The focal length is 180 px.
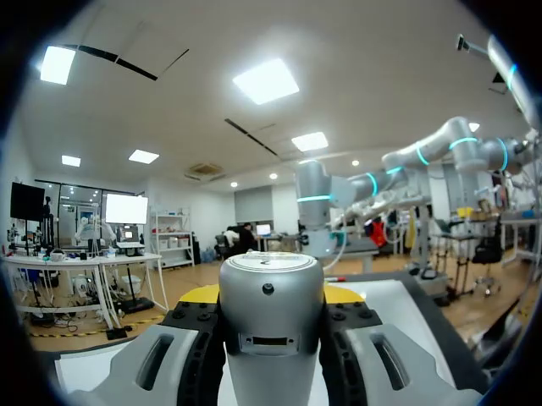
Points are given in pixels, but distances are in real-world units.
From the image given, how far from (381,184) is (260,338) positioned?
0.752m

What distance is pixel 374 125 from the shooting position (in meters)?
2.605

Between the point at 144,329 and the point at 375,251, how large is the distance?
2.412 m

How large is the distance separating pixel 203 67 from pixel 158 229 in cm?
402.0

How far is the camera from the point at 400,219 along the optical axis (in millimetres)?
3884

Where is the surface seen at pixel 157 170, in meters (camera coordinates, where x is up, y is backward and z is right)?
(0.994, -3.836, -3.010)

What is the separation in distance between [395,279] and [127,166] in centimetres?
495.6

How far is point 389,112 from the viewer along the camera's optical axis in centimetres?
213.5

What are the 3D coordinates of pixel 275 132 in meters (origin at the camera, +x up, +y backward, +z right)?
(1.336, -2.929, 0.011)

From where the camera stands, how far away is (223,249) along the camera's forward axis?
5.120 m

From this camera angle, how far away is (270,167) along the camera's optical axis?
4553 mm

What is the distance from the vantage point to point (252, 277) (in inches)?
2.75

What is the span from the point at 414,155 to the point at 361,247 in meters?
1.322

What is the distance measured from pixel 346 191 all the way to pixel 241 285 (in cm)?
53.2

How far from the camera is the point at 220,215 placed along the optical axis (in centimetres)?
577.0

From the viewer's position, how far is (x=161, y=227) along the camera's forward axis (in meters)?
4.161

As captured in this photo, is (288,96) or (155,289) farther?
(155,289)

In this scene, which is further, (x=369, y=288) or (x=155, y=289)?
(x=155, y=289)

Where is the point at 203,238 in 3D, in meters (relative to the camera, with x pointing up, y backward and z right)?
(-0.922, -5.166, -2.192)

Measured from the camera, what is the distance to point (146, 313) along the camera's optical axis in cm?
149.8

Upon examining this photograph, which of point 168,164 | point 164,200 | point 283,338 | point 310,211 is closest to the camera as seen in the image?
point 283,338

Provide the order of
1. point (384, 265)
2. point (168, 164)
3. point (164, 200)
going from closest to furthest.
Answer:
point (384, 265) → point (168, 164) → point (164, 200)

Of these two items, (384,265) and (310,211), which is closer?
(310,211)
